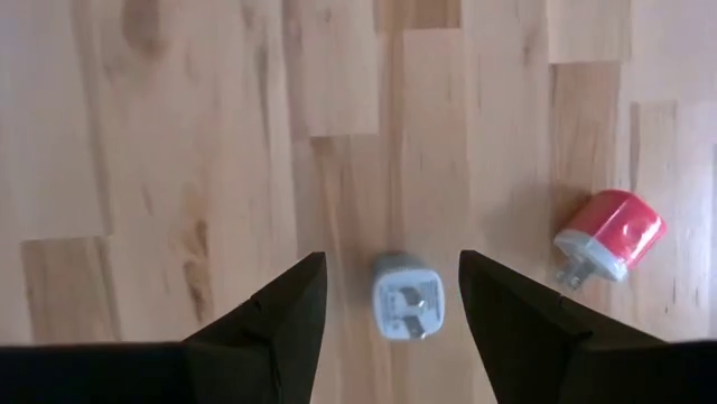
Prompt: Going by the picture, should the red plug block at pixel <607, 233> be shifted left or right to make it more off-centre?
Response: right

Prompt: After applying np.flipud to the image, which would appear higher, the red plug block at pixel <607, 233> or the small teal-grey plug block at pixel <408, 294>?
Response: the small teal-grey plug block

Prompt: Suppose wrapping paper unrolled sideways across the frame reached the red plug block at pixel <607, 233> first and the small teal-grey plug block at pixel <408, 294> second. Which edge, right or left, did it start at?
Response: right

